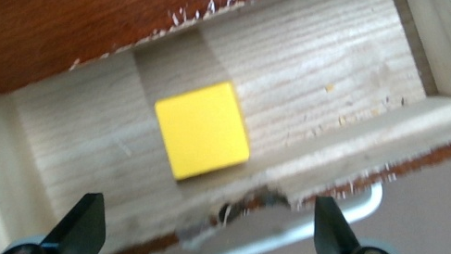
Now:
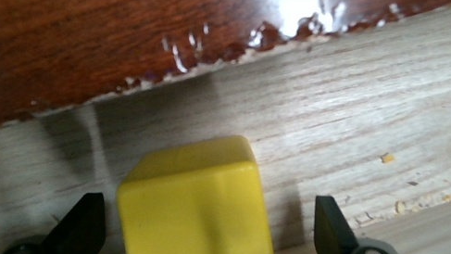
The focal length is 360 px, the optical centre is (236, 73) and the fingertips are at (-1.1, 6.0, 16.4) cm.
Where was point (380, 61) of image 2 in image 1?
[317, 24]
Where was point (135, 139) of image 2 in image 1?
[165, 88]
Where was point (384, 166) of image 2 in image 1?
[328, 93]
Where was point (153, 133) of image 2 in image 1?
[175, 84]
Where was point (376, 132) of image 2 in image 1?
[320, 71]
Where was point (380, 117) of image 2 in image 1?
[321, 61]
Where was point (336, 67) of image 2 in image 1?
[288, 31]
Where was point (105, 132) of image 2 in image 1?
[146, 84]
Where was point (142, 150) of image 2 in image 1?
[170, 94]
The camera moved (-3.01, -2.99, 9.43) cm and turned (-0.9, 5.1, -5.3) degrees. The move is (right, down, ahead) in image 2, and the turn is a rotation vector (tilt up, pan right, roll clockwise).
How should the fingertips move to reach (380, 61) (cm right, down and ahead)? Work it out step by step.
Same point in image 1: (317, 24)
Lens distortion: small
Corrected for the turn = (317, 24) rotated by (0.9, -5.1, 5.3) degrees = (288, 25)
Disparity in x = 288 − 380 = -92 px
Pixels from centre = 288 − 236 = 52 px
Depth = (focal length × move right − pixels from centre × move ahead) ÷ disparity = (360 × (-3.01) − 52 × 9.43) ÷ (-92) = (-1083.6 − 490.36) ÷ (-92) = -1573.96 ÷ (-92) = 17.1 cm
Right of the camera = (x − centre x) × depth ÷ focal length = (380 − 236) × 17.1 ÷ 360 = 6.8 cm
Down from the camera = (y − centre y) × depth ÷ focal length = (61 − 73) × 17.1 ÷ 360 = -0.6 cm
Offset = (right, down, depth) − fingertips = (6.8, -0.6, 17.1) − (-1.1, 6.0, 16.4) = (7.9, -6.6, 0.7) cm
Is that point where the fingertips would close? no
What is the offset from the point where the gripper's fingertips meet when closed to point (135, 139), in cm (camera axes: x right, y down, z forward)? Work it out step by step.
Same point in image 1: (165, 88)
Lens distortion: small
Corrected for the turn = (165, 88) rotated by (0.9, -5.1, 5.3) degrees = (130, 74)
Disparity in y = 74 − 139 = -65 px
Pixels from centre = 74 − 73 = 1 px
Depth = (focal length × move down − pixels from centre × move ahead) ÷ disparity = (360 × (-2.99) − 1 × 9.43) ÷ (-65) = (-1076.4 − 9.43) ÷ (-65) = -1085.83 ÷ (-65) = 16.7 cm
Right of the camera = (x − centre x) × depth ÷ focal length = (135 − 236) × 16.7 ÷ 360 = -4.7 cm
Down from the camera = (y − centre y) × depth ÷ focal length = (139 − 73) × 16.7 ÷ 360 = 3.1 cm
Offset = (right, down, depth) − fingertips = (-4.7, 3.1, 16.7) − (-1.1, 6.0, 16.4) = (-3.6, -2.9, 0.3) cm
Is that point where the fingertips would close? no
